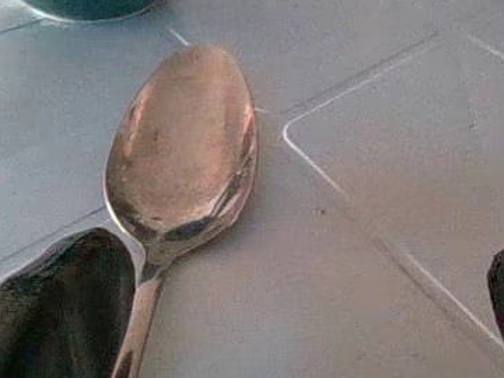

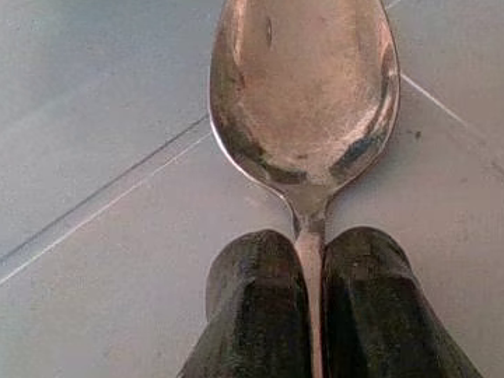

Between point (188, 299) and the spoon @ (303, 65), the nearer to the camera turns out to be point (188, 299).
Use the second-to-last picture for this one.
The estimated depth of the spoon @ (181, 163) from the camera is 14.9 cm.
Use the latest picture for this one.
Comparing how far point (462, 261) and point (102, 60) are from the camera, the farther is point (102, 60).
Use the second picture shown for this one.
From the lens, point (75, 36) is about 16.2 cm away.
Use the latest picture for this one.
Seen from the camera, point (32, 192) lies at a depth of 12.8 cm.
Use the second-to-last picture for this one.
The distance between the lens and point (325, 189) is 16.1 cm.
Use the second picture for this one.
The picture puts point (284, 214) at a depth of 11.8 cm.
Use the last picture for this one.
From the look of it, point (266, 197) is 11.9 cm from the camera.
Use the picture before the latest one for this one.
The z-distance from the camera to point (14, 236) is 14.5 cm.
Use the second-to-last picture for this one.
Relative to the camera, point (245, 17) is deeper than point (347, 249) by 8.3 cm.
